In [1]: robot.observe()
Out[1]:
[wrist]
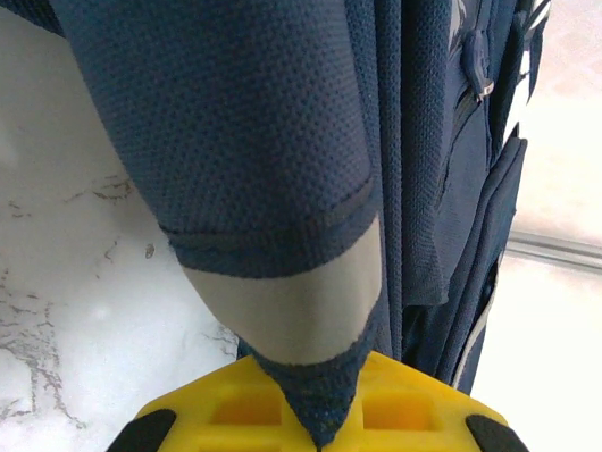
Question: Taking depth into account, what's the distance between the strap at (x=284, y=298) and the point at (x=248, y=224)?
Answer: 0.4 inches.

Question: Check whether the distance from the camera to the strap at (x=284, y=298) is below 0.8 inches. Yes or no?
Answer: No.

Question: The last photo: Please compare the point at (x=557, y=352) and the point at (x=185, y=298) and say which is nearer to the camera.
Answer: The point at (x=185, y=298).

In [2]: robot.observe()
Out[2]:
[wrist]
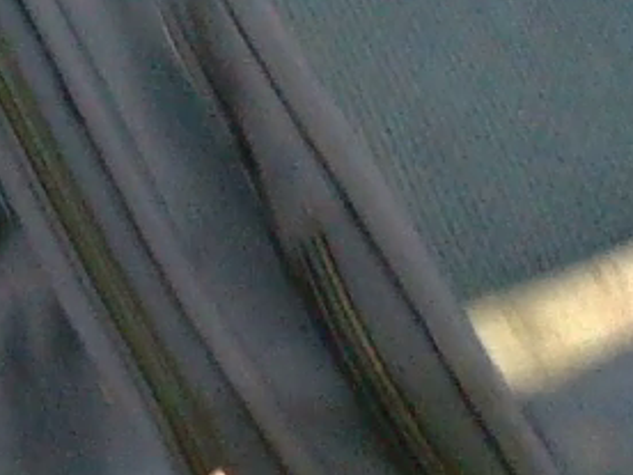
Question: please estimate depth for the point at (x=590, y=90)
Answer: 4.5 inches.

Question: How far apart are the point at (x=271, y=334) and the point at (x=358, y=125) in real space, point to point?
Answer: 1.0 inches.

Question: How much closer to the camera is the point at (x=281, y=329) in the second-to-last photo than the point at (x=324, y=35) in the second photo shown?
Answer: 2.3 inches.

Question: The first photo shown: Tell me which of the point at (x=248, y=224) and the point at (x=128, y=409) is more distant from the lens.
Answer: The point at (x=128, y=409).

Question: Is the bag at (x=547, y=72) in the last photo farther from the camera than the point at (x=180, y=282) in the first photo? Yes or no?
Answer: No.

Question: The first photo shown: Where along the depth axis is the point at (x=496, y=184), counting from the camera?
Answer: 10.2 inches.

